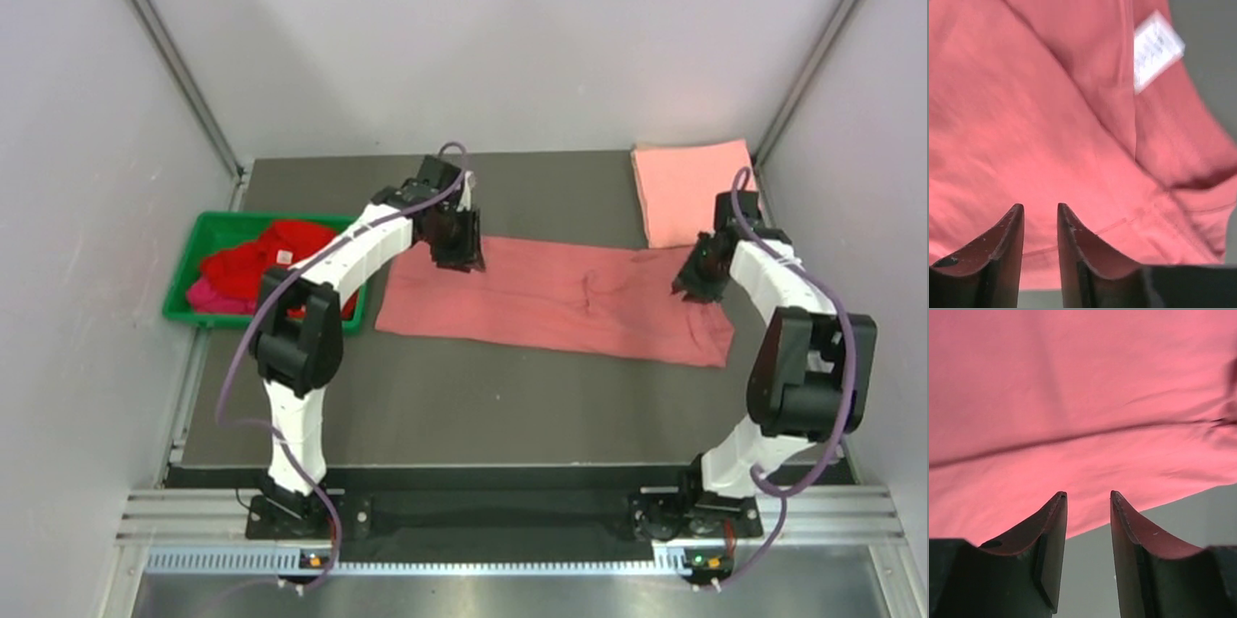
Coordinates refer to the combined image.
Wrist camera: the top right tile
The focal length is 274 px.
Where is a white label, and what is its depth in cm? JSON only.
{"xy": [1157, 50], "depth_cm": 15.2}
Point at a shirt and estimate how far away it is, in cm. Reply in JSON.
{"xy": [998, 126], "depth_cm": 19.3}
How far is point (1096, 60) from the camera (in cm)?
15.8
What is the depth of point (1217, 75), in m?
0.155
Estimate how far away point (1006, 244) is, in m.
0.089
